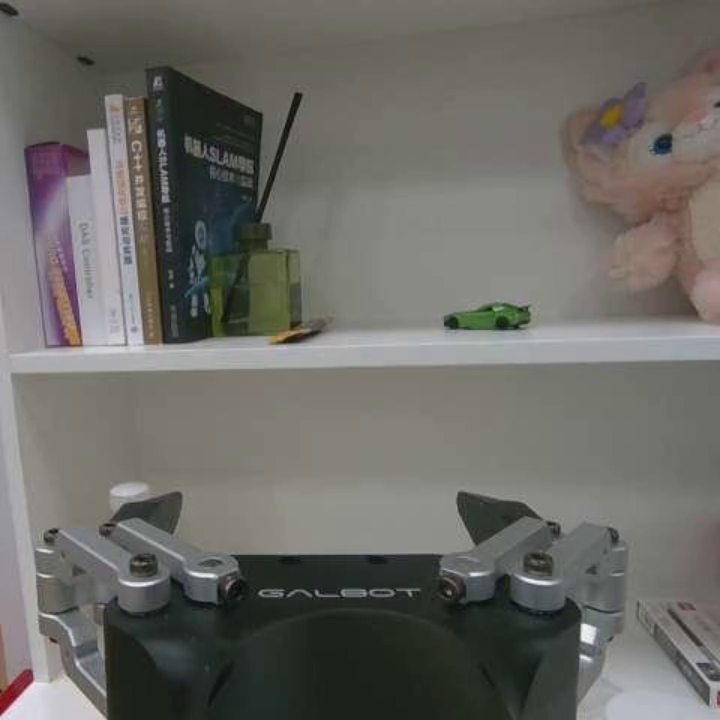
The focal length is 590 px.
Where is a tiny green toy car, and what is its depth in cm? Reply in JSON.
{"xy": [486, 315], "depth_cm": 56.1}
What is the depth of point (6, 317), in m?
0.565
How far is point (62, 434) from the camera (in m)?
0.647
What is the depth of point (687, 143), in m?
0.543
